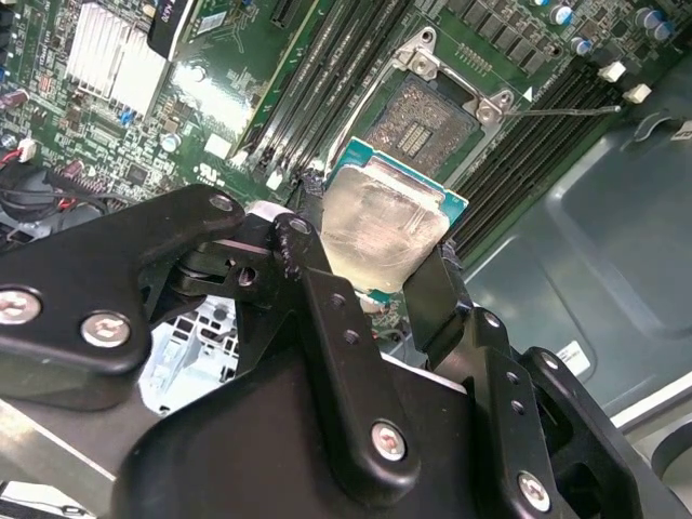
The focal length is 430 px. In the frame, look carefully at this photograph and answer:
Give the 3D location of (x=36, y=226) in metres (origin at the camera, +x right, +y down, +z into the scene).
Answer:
(-0.197, -0.020, 0.271)

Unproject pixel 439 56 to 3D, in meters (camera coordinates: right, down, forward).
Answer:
(0.051, -0.106, 0.226)

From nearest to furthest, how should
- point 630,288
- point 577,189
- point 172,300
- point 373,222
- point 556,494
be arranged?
point 556,494 → point 172,300 → point 373,222 → point 630,288 → point 577,189

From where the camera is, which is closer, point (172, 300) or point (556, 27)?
point (172, 300)

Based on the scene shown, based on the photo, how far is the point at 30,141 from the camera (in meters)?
0.256

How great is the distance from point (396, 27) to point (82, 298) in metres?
0.209

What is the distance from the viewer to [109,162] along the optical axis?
264 millimetres

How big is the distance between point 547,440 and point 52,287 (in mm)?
105

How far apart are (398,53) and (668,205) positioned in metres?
0.149

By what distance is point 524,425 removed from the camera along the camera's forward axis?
0.081m

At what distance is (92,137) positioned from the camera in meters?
0.255

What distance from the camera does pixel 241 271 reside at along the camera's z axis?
10.6cm

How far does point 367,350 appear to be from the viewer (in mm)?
77

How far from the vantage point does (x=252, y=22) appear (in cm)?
21.9

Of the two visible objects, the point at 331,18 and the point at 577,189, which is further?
the point at 577,189

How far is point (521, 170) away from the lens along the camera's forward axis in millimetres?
258

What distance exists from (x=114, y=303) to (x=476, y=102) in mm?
224
